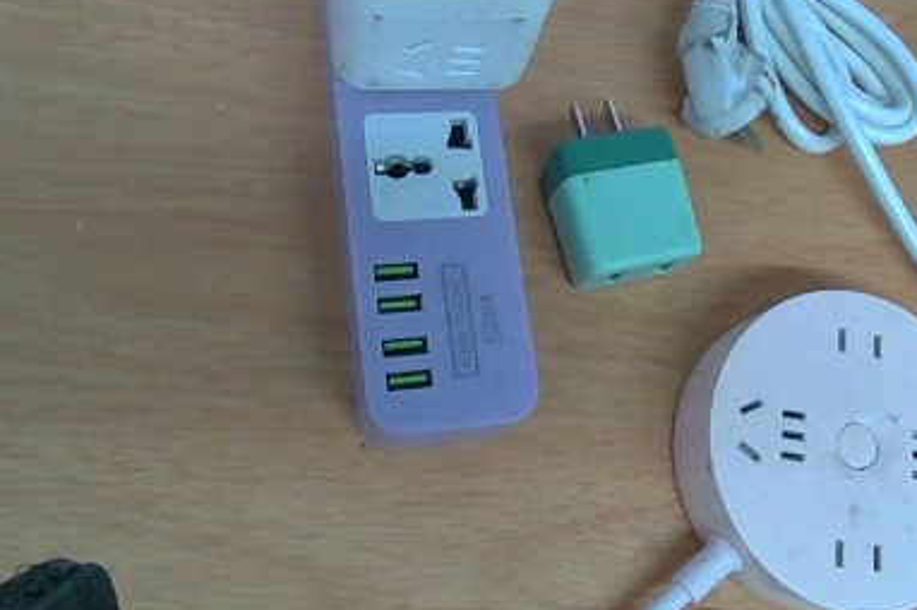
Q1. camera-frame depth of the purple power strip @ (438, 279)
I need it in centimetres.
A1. 26.9 cm

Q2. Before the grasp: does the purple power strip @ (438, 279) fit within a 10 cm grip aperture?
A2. yes

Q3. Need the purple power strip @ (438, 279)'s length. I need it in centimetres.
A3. 10.3 cm

